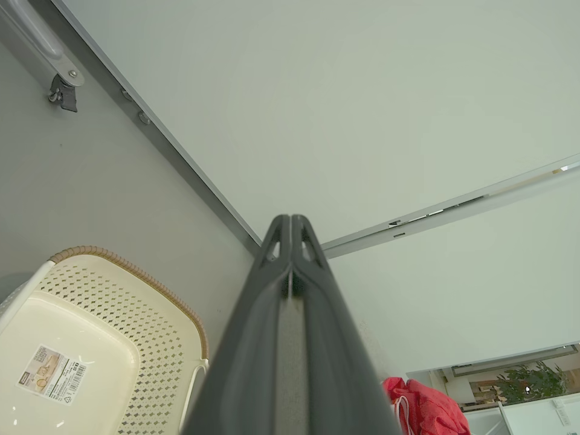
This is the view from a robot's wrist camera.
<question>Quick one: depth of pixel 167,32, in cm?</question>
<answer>Its depth is about 57.9cm.</answer>
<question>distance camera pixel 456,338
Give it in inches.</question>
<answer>Estimated at 50.3in.</answer>
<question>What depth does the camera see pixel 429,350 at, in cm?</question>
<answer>135.9cm, roughly.</answer>
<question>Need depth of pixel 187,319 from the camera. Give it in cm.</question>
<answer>Roughly 50.2cm.</answer>
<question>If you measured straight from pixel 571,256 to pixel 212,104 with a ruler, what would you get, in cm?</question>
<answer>Somewhere around 116.9cm.</answer>
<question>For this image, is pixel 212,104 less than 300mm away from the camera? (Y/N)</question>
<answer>N</answer>
